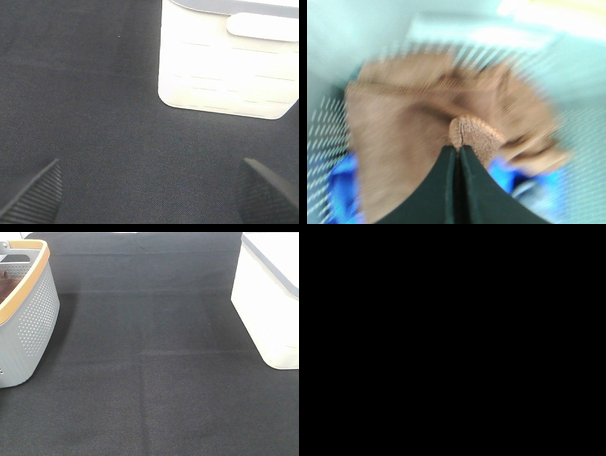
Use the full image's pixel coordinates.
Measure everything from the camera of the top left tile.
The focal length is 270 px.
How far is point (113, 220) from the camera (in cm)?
33.8
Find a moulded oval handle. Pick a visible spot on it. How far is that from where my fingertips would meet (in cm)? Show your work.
Where the fingertips would meet: pixel (149, 177), depth ≈ 12.0 cm
Moulded oval handle: pixel (270, 27), depth ≈ 29.2 cm
Ahead = object depth − fingertip depth = 29.2 − 12.0 = 17.2 cm
Right of the fingertips ≈ 12.9 cm
Down from the fingertips ≈ -11.8 cm
Straight-line distance = √(ahead² + right² + down²) = √(17.2² + 12.9² + (-11.8)²) = 24.5 cm
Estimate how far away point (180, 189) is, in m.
0.369
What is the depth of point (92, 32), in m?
0.566
